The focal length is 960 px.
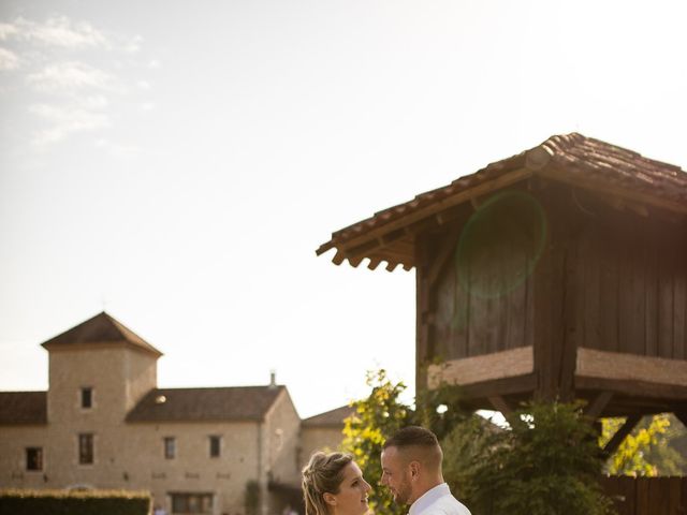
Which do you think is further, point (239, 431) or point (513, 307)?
point (239, 431)

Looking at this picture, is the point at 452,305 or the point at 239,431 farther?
the point at 239,431

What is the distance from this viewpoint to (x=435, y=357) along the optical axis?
12.4 meters

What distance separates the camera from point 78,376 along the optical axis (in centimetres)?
5169

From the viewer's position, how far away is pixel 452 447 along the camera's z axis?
11.0m

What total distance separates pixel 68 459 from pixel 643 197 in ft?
150

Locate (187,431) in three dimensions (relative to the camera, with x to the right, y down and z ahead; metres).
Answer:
(-8.11, 9.06, 49.78)

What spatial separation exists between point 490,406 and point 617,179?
3.99 m

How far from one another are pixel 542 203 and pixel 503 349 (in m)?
1.83

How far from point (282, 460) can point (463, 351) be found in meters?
40.0

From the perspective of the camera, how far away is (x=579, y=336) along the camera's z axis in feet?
35.7

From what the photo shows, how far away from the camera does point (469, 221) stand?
1229 centimetres

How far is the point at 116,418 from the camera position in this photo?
50594mm

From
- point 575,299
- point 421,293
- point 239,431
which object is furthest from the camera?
point 239,431

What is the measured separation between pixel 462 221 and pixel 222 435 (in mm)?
38992

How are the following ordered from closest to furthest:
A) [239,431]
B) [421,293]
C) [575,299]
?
1. [575,299]
2. [421,293]
3. [239,431]

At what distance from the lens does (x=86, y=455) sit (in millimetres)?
50719

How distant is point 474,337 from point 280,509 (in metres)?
39.6

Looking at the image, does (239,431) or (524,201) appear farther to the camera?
(239,431)

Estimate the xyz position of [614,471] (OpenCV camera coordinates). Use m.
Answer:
(4.46, 3.52, 15.78)

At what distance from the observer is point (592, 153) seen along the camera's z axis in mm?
11398

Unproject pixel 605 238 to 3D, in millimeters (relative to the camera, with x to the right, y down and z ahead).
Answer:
(3135, -224, 11453)

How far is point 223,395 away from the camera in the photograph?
5131 centimetres
